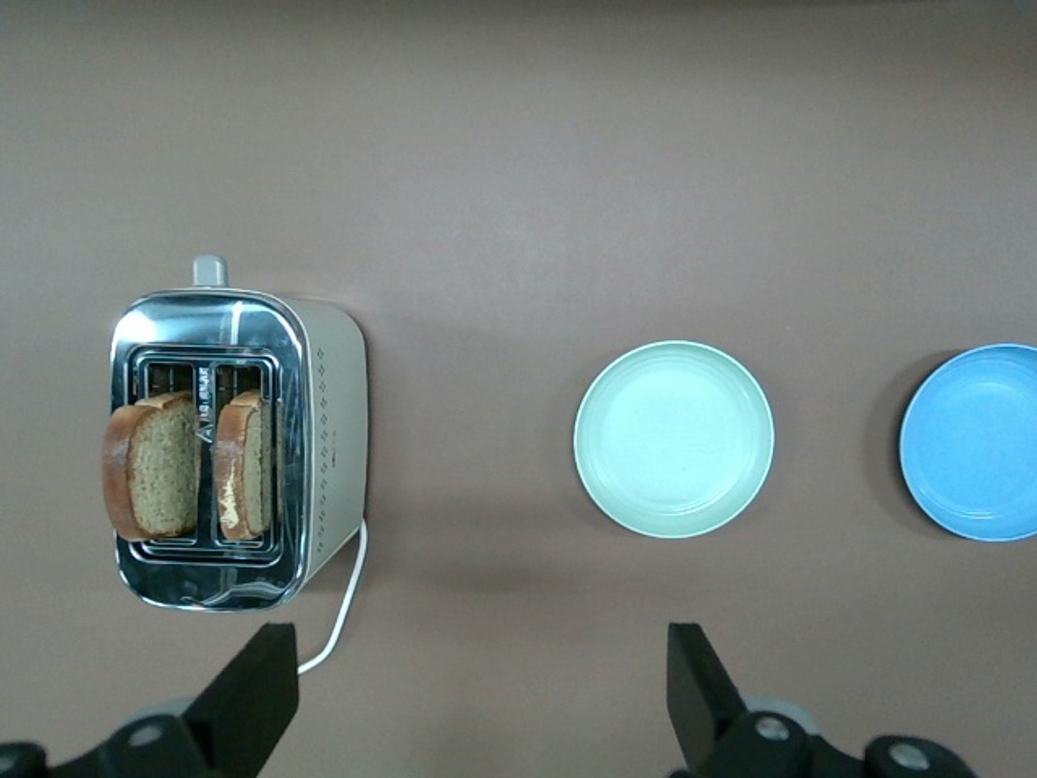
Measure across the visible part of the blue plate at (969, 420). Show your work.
Actual size ≈ 18.7 cm
Opposite edges: (968, 352), (968, 537)
Size in pixels = 537 - 352 = 185 px
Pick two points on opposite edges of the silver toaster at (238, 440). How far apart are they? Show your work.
Actual size ≈ 24.6 cm
Opposite edges: (238, 289), (238, 610)
Size in pixels = 610 - 289 = 321 px
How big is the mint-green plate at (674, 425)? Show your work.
Actual size ≈ 20.0 cm
Opposite edges: (574, 439), (773, 439)
Size in pixels = 773 - 574 = 199 px
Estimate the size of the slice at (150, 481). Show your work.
Actual size ≈ 10.2 cm
Opposite edges: (150, 397), (150, 538)
Size in pixels = 538 - 397 = 141 px
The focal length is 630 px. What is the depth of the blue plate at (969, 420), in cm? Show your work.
Depth = focal length × actual size / size in pixels = 630 × 18.7 / 185 = 63.7 cm
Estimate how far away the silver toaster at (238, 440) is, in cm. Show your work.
Depth = focal length × actual size / size in pixels = 630 × 24.6 / 321 = 48.3 cm
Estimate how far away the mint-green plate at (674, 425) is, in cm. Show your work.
Depth = focal length × actual size / size in pixels = 630 × 20.0 / 199 = 63.3 cm
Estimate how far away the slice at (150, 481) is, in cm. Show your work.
Depth = focal length × actual size / size in pixels = 630 × 10.2 / 141 = 45.6 cm
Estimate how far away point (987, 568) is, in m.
0.65
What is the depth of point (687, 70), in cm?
61.3
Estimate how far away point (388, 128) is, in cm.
62.5
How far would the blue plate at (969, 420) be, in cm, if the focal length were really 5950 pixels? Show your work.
Depth = focal length × actual size / size in pixels = 5950 × 18.7 / 185 = 601.4 cm
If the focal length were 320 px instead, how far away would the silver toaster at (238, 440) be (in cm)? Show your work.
Depth = focal length × actual size / size in pixels = 320 × 24.6 / 321 = 24.5 cm
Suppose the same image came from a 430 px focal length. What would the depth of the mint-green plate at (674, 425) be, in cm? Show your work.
Depth = focal length × actual size / size in pixels = 430 × 20.0 / 199 = 43.2 cm
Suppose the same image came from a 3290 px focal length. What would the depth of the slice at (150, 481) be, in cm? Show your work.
Depth = focal length × actual size / size in pixels = 3290 × 10.2 / 141 = 238.0 cm
